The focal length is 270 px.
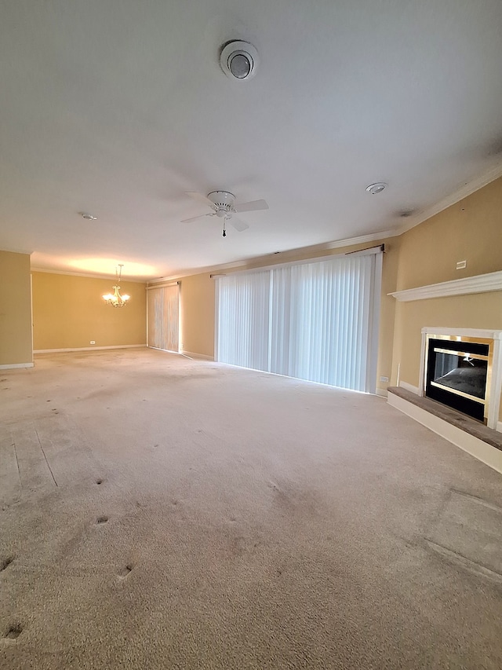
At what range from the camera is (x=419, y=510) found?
175 centimetres

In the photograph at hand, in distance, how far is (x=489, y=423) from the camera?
8.34 feet

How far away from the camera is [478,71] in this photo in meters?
1.52

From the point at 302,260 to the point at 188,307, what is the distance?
435 centimetres

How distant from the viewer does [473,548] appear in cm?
147

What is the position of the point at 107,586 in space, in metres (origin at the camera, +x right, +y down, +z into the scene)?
(-0.65, 1.13, 1.21)

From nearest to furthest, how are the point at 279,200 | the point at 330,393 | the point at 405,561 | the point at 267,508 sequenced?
the point at 405,561
the point at 267,508
the point at 279,200
the point at 330,393

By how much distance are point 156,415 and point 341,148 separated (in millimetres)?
3406

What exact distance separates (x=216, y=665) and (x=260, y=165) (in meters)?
3.13

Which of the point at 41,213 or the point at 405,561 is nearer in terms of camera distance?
the point at 405,561

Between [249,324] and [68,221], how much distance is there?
13.1 feet

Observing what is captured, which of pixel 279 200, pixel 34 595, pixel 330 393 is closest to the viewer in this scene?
pixel 34 595

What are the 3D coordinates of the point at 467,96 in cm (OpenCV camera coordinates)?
(135, -149, 168)

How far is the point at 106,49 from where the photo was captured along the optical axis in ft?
4.67

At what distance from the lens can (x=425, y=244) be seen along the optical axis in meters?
3.61

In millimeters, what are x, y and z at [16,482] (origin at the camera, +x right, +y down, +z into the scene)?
(-1716, 1081, 1976)

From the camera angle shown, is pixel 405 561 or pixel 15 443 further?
pixel 15 443

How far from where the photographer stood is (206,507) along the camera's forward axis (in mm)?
1749

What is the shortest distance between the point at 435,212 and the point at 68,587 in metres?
4.65

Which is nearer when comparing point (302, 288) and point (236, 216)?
point (236, 216)

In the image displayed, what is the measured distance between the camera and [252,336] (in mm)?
6598

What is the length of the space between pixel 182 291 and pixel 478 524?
831 cm

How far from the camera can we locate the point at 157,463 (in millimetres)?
2287
